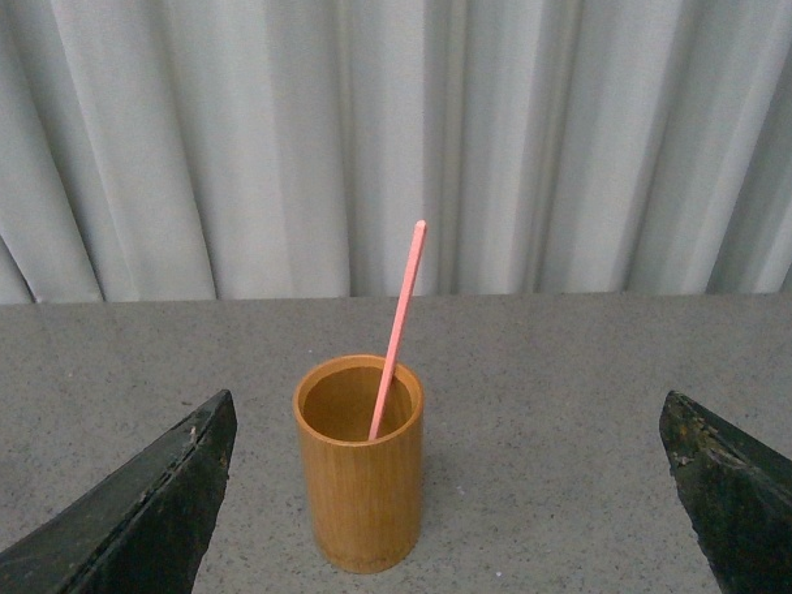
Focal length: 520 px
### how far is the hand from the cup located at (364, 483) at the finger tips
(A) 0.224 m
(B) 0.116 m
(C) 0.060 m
(A) 0.224 m

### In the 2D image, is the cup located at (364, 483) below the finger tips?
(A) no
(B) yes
(B) yes

